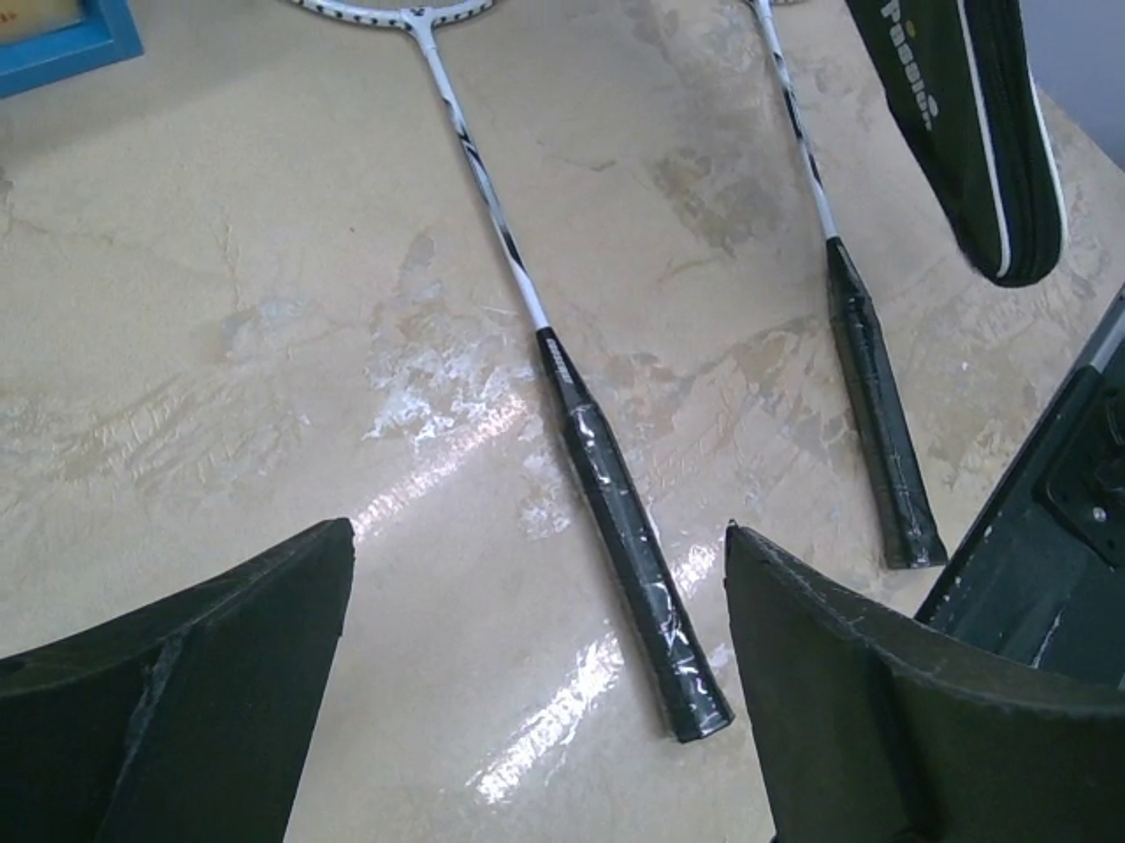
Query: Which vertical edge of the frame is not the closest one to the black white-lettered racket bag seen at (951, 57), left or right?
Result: left
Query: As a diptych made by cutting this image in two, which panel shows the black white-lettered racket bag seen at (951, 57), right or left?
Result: right
